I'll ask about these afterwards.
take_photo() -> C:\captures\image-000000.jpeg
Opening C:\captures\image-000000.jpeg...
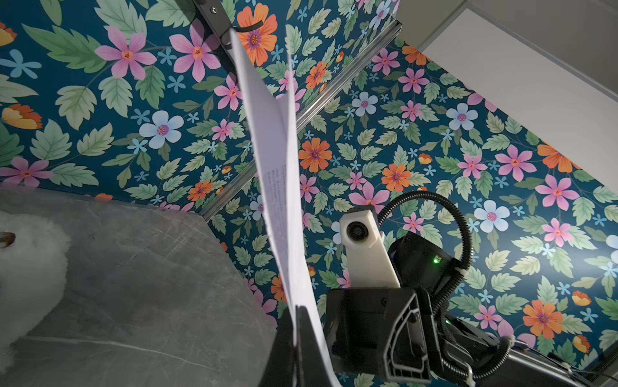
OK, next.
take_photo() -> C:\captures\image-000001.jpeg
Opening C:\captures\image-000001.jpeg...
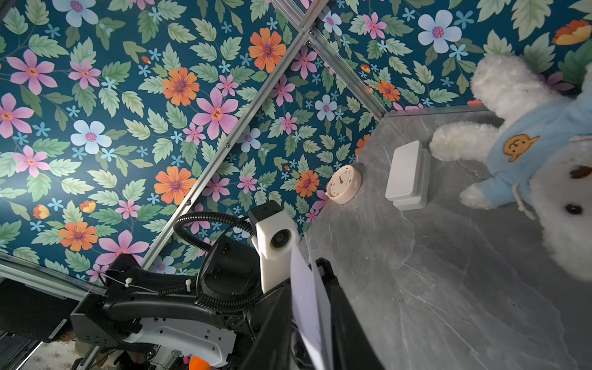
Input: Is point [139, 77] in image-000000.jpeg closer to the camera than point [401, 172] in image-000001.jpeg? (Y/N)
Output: Y.
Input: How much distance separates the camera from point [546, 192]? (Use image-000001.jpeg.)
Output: Roughly 9.2 inches.
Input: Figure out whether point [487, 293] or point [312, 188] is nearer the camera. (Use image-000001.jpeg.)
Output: Point [487, 293].
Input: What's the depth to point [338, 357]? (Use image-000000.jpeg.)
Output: Roughly 7.4 inches.
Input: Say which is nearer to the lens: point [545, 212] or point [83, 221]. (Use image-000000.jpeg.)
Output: Point [83, 221].
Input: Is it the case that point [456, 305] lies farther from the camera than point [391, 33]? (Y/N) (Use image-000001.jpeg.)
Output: N.
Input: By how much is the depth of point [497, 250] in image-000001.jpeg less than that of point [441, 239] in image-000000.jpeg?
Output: 13.8 inches.
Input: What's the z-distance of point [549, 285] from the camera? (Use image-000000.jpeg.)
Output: Roughly 23.4 inches.
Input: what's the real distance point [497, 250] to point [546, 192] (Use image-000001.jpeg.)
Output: Roughly 4.6 inches.
